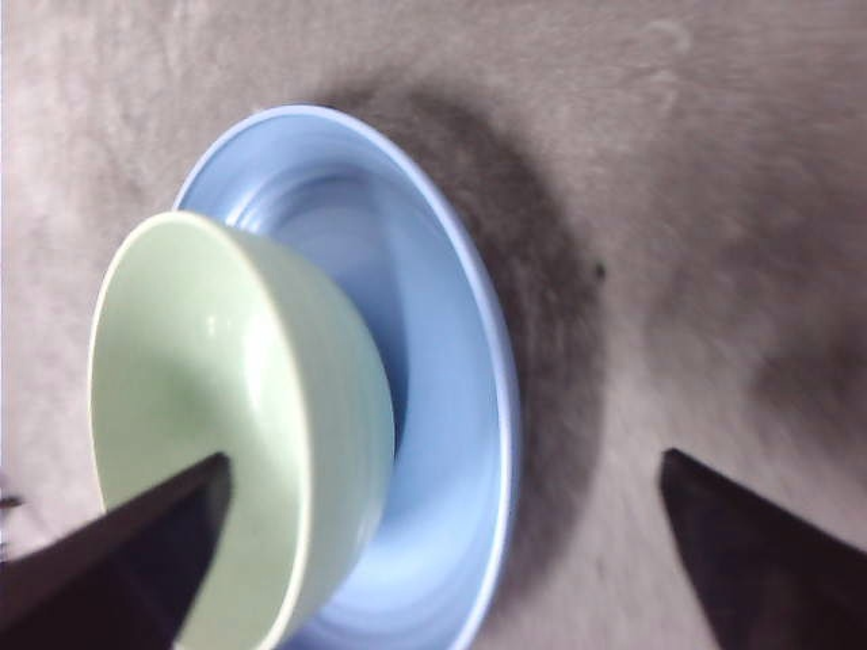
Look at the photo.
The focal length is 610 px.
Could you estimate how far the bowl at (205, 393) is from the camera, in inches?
10.0

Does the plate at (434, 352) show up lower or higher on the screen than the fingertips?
higher

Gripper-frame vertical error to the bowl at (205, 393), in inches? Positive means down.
1.9

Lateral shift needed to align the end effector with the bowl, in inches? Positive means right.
-3.9

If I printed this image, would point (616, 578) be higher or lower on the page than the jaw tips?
lower

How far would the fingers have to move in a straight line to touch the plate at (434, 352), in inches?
3.1

